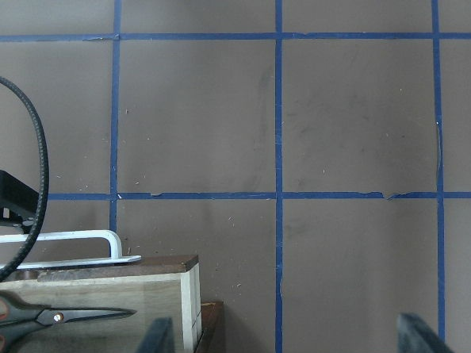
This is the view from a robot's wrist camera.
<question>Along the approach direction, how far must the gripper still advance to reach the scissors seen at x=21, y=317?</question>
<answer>about 17.2 centimetres</answer>
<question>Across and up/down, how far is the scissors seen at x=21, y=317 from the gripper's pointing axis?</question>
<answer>left by 23.2 centimetres; down by 7.9 centimetres</answer>
